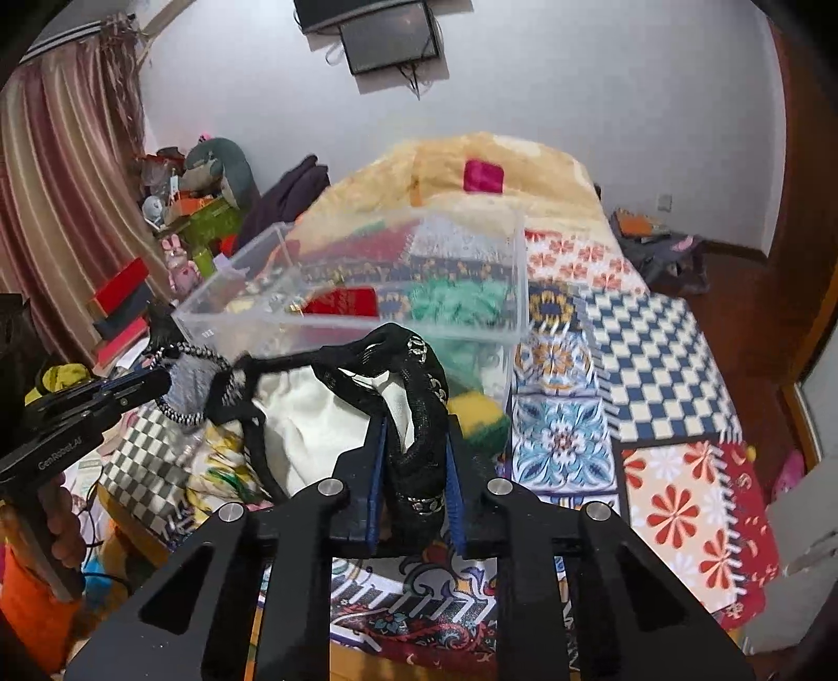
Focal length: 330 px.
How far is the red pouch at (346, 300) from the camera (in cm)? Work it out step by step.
Physical span: about 5.8 cm
Edges: (312, 299), (376, 302)
Span in the image = sqrt((376 - 312)^2 + (302 - 299)^2) = 64 px
Distance = focal length * physical span / span in the image = 330 * 5.8 / 64 = 29.9 cm
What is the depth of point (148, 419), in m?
0.236
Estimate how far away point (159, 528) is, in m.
0.150
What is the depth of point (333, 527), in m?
0.066
